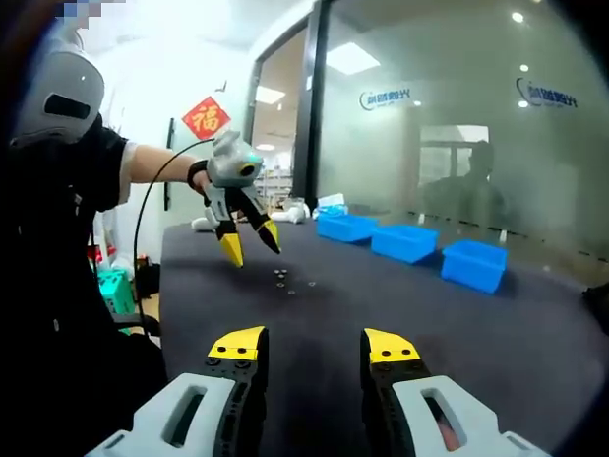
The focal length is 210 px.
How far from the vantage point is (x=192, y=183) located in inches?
12.46

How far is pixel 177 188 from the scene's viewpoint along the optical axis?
1.525 meters

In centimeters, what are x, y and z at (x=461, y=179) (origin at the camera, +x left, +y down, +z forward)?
(-47.0, -15.1, 48.4)

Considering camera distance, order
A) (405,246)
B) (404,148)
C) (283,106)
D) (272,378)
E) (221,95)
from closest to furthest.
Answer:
(272,378), (405,246), (404,148), (283,106), (221,95)

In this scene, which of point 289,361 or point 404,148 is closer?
point 289,361

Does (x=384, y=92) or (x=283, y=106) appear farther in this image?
(x=283, y=106)

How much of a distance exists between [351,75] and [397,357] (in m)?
1.057

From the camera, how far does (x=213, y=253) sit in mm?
389

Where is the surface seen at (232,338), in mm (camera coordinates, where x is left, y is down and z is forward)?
(34, 50, 82)

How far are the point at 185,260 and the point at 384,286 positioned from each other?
1.121 feet

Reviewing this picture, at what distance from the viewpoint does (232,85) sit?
1.533 m

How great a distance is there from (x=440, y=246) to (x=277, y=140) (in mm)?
1366

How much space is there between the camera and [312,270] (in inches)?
13.23

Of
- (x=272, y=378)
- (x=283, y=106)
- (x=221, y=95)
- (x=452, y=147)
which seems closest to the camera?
(x=272, y=378)

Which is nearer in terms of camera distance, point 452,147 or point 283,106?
point 452,147

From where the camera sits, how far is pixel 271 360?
0.140 metres

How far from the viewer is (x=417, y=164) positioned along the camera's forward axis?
60.3cm

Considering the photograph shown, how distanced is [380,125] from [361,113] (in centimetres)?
12.0

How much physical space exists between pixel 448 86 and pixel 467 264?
1.976ft

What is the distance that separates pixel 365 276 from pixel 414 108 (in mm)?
630

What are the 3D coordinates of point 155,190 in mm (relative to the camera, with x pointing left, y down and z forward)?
(1264, -325, 1421)

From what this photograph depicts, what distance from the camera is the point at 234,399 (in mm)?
46

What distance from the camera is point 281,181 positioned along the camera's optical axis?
5.207ft
